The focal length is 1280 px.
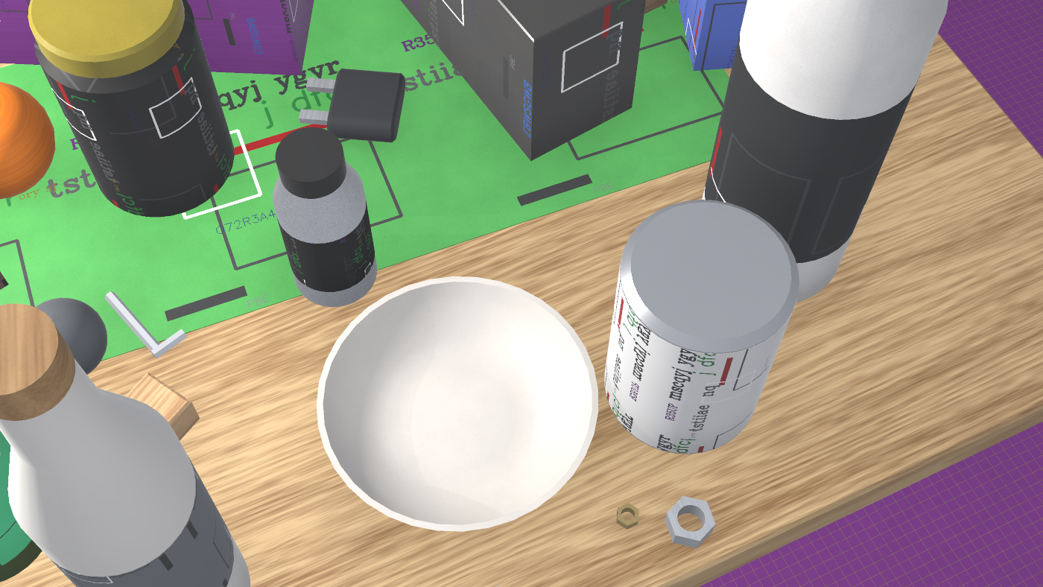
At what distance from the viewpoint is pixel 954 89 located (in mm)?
716

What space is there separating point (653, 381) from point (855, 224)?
140 millimetres

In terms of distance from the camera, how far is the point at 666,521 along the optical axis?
22.97 inches

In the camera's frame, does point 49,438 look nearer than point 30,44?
Yes

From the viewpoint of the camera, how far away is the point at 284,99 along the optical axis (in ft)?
2.322

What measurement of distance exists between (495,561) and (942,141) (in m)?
0.337

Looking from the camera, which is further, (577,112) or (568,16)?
(577,112)

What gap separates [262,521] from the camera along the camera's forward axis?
0.585 metres

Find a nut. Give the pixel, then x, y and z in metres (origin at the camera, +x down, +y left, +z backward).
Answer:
(695, 509), at (0.099, -0.079, -0.583)

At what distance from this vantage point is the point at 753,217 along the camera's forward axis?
539 mm

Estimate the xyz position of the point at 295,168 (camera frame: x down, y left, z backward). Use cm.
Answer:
(-5.5, 9.9, -56.2)

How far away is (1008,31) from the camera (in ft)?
6.368

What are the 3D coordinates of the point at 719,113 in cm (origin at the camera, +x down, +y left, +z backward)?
(-9.9, -10.9, -70.5)

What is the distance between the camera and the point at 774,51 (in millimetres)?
502

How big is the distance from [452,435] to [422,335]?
0.053 m

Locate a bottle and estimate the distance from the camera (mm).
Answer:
(323, 219), 578 mm

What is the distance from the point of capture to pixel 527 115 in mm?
659

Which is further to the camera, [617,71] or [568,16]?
[617,71]

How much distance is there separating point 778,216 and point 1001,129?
0.199 metres
